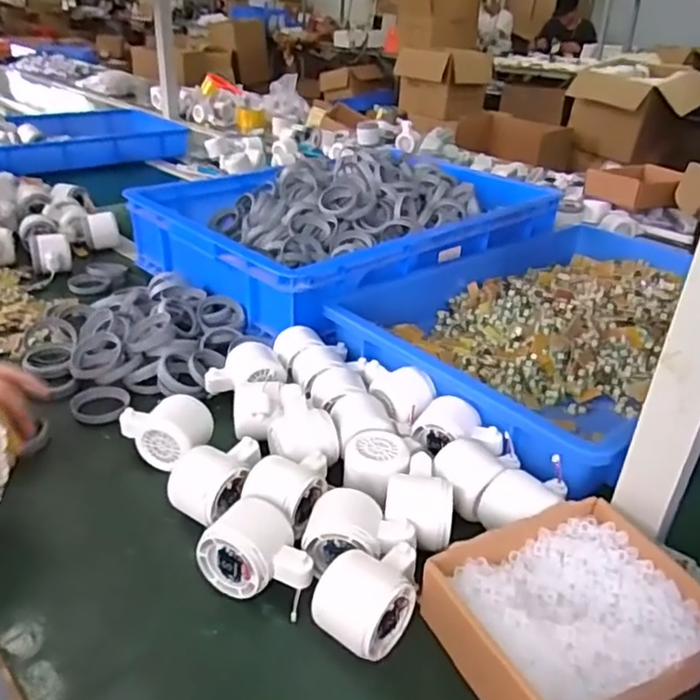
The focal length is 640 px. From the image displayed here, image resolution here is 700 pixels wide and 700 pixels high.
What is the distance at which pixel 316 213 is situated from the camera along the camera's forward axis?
3.063 feet

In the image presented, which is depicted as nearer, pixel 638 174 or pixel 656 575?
pixel 656 575

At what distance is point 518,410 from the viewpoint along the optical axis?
59.7 centimetres

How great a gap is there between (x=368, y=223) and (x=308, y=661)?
0.644 m

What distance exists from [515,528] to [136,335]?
50.5cm

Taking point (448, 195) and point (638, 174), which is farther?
point (638, 174)

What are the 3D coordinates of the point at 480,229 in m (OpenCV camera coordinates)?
(0.198, -0.183, 0.976)

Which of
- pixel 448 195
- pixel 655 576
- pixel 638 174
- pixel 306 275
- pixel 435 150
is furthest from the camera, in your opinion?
pixel 435 150

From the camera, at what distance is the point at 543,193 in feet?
3.594

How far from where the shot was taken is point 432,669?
42.9 centimetres

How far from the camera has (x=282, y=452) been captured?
57.5 centimetres

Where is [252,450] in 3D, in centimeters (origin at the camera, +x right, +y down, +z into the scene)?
(-8.6, 8.9, 56.5)

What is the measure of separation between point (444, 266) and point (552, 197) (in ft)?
0.994

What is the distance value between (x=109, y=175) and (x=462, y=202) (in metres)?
0.916

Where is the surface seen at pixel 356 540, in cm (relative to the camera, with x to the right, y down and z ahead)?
(0.4, 14.0, 47.1)

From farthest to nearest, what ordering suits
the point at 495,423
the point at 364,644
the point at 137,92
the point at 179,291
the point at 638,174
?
the point at 137,92
the point at 638,174
the point at 179,291
the point at 495,423
the point at 364,644

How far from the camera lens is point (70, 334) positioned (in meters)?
0.777

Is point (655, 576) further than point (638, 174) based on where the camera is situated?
No

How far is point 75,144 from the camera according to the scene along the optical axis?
1.549m

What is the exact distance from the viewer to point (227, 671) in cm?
43.2

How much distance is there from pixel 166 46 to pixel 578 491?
212.4 centimetres

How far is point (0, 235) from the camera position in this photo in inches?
39.41

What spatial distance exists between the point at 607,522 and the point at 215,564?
11.87 inches
